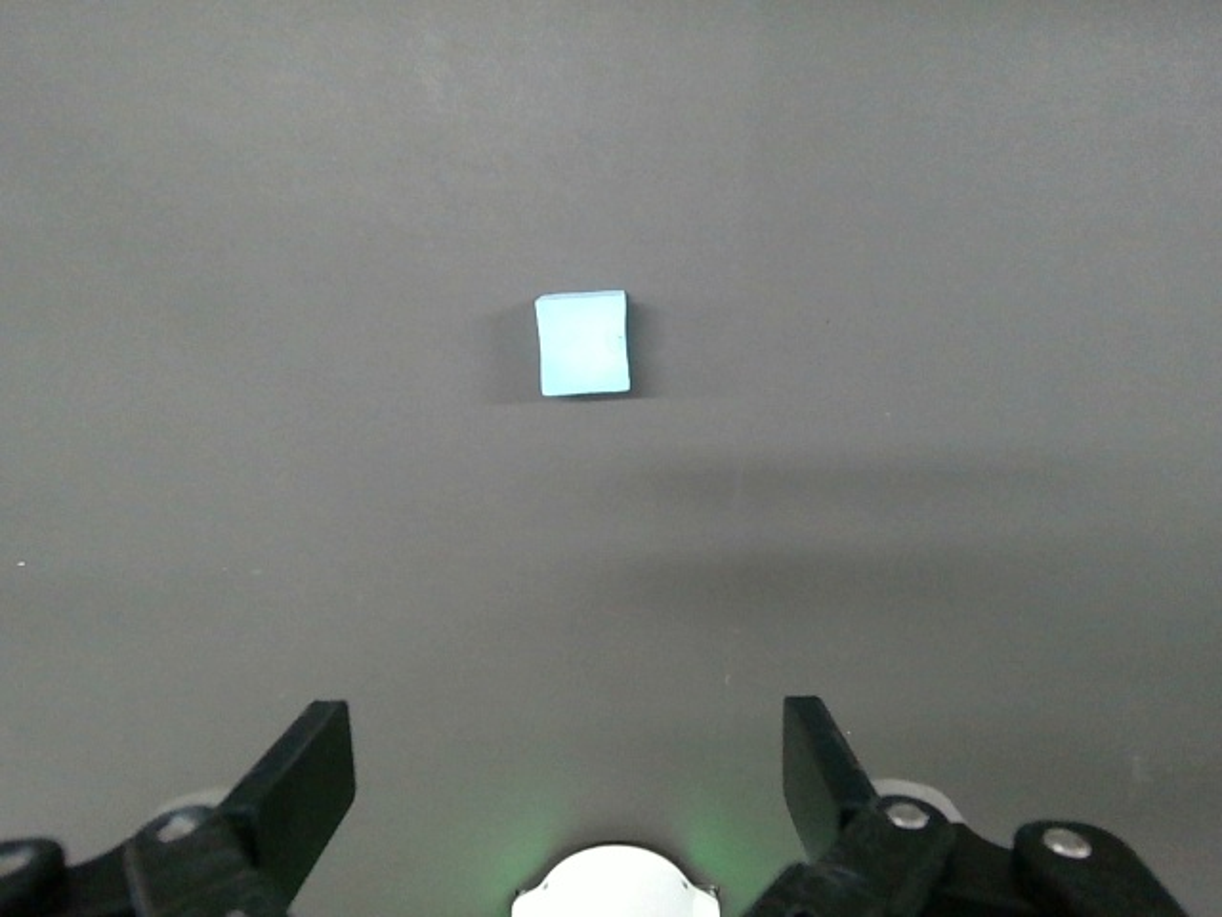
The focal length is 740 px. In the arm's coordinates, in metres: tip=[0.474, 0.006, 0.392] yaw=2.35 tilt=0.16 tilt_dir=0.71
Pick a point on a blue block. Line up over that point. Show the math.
Blue block: at (583, 325)
Spot straight below the gripper: (608, 418)
Error right in the picture ≈ -0.014 m
Error up in the picture ≈ 0.071 m
Picture right, in the arm's axes = (cos(yaw), sin(yaw)) = (cos(2.35), sin(2.35)) = (-0.703, 0.711)
Picture up, in the arm's axes = (-sin(yaw), cos(yaw)) = (-0.711, -0.703)
Move = error right × picture right + error up × picture up = -0.014 × (-0.703, 0.711) + 0.071 × (-0.711, -0.703) = (-0.041, -0.060) m
Goal = tip + move = (0.474, 0.006) + (-0.041, -0.060) = (0.433, -0.054) m
Length of the move = √((-0.041)² + (-0.060)²) = 0.073 m
Lined up already (within 0.02 m)? 0.073 ≥ 0.02, so no
